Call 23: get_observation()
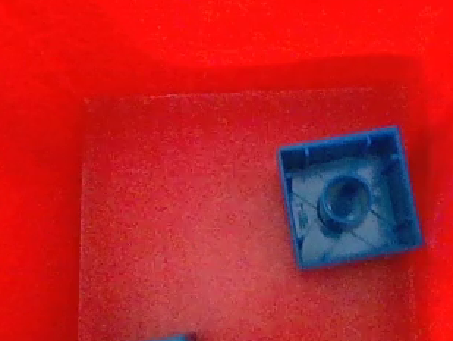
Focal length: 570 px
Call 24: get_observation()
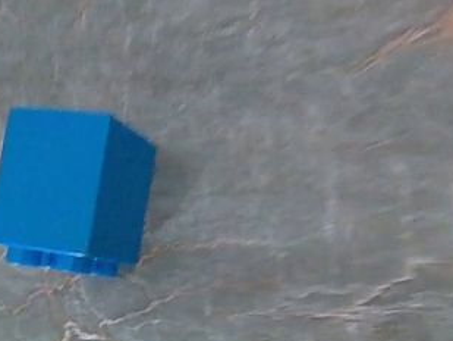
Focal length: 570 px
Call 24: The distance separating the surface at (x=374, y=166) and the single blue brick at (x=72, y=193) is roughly 8.4 cm.
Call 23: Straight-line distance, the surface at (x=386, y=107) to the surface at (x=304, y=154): 3.8 cm.
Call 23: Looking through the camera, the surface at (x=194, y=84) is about 17.1 cm away.
